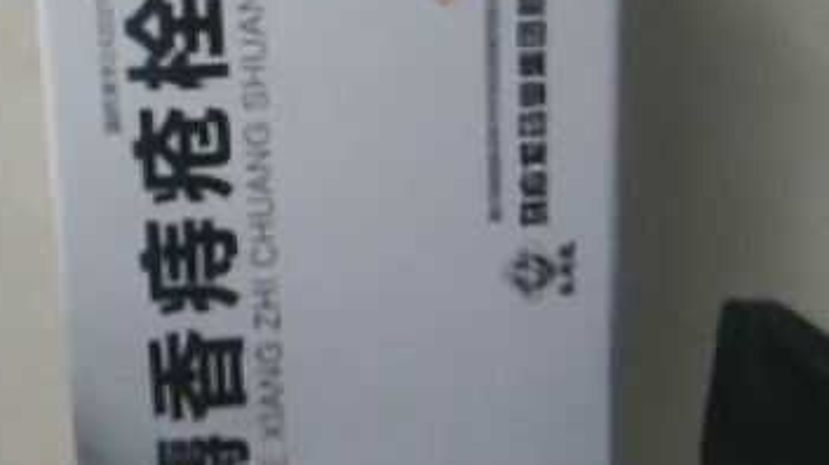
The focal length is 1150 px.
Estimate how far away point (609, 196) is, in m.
0.120
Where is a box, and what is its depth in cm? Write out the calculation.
Position in the image: (329, 149)
Endpoints: (59, 225), (616, 213)
Size in the image = √((616 − 59)² + (225 − 213)²) = 557 px
Physical size ≈ 5.7 cm
Distance = focal length × physical size ÷ size in the image = 1150 × 5.7 ÷ 557 = 11.8 cm
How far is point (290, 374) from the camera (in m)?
0.120
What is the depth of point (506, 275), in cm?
12.0
